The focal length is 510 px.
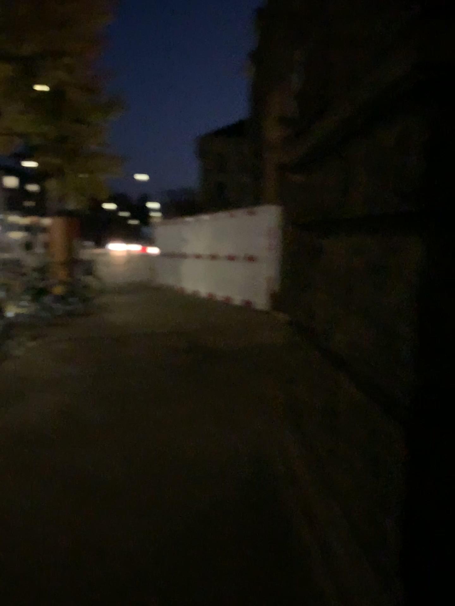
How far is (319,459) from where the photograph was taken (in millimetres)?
2332

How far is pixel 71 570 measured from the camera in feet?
6.86

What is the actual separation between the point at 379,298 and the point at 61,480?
2.19 m

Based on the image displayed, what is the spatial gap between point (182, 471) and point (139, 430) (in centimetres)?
75

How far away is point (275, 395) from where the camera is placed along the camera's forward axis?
4527 mm

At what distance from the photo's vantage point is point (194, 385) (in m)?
4.88

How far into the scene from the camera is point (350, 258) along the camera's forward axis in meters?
1.89

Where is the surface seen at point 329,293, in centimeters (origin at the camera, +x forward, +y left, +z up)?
(216, -43, 1)

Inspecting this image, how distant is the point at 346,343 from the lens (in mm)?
1903

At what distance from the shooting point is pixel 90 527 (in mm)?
2400

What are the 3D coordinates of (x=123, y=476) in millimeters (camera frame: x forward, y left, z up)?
(2945, 594, -1033)

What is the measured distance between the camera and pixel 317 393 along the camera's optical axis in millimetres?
2385

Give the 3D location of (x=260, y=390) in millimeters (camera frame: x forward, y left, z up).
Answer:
(4727, -315, -871)

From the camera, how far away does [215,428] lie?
147 inches
